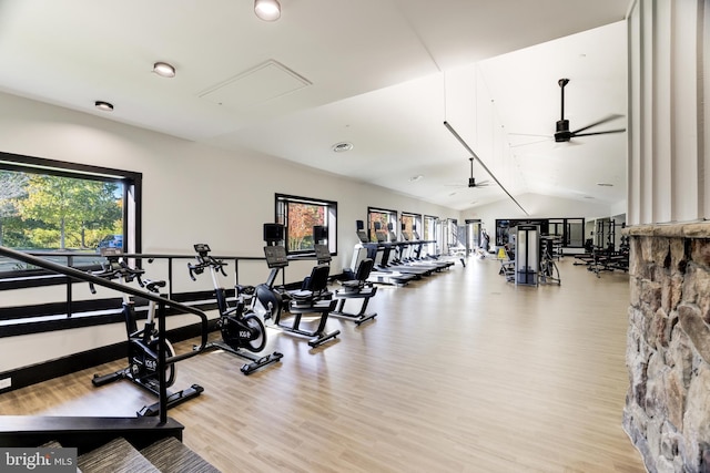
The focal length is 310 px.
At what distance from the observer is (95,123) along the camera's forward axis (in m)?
3.80

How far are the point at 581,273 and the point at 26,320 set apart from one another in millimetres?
13980

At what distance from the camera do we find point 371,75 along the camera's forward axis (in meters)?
2.88

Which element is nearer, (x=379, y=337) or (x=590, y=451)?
(x=590, y=451)

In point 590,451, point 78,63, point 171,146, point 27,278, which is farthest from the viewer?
point 171,146

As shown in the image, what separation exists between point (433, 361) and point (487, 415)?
1067 mm

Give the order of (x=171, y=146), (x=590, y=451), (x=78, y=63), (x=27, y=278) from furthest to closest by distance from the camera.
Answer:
(x=171, y=146) → (x=27, y=278) → (x=78, y=63) → (x=590, y=451)

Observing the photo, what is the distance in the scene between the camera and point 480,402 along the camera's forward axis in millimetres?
2637

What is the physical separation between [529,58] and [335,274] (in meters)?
6.43

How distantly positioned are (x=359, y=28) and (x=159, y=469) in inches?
121

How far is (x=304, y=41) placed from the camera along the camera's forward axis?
233 centimetres

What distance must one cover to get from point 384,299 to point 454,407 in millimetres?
4297

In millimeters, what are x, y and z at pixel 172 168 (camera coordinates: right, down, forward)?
(-2744, -1018, 4613)

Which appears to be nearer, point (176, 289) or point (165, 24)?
point (165, 24)

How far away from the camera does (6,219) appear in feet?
10.9

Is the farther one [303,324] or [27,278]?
[303,324]

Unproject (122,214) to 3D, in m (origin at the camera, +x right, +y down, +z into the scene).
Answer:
(-3.24, -0.31, 4.28)

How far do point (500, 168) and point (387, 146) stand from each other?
6163 millimetres

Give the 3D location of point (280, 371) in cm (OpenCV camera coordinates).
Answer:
(-80, 145, 328)

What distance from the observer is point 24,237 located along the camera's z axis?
137 inches

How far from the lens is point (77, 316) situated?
3410 mm

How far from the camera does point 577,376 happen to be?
10.2ft

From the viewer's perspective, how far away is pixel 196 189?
16.3 ft
